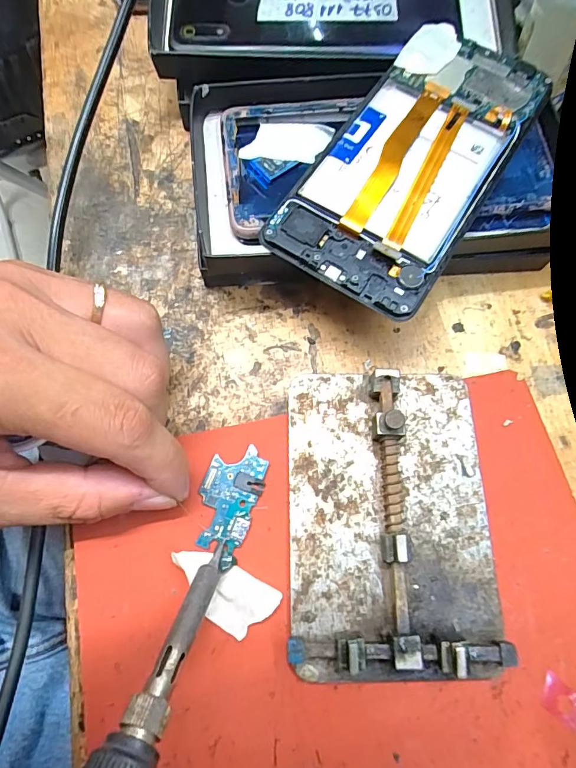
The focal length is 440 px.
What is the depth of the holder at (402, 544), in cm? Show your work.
Edge pixels: (396, 370), (396, 681)
Physical size across the line of sight: about 12.2 cm
Apparent size = 681 - 370 = 311 px
Depth = focal length * physical size / apparent size = 440 * 12.2 / 311 = 17.3 cm
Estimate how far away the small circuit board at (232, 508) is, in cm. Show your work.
Edge pixels: (263, 459), (221, 571)
Physical size across the line of sight: about 4.9 cm
Apparent size = sqrt((263 - 221)^2 + (571 - 459)^2) = 120 px
Depth = focal length * physical size / apparent size = 440 * 4.9 / 120 = 18.0 cm
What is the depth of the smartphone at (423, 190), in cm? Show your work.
Edge pixels: (480, 45), (332, 287)
Physical size across the line of sight: about 12.6 cm
Apparent size = sqrt((480 - 332)^2 + (287 - 45)^2) = 284 px
Depth = focal length * physical size / apparent size = 440 * 12.6 / 284 = 19.5 cm
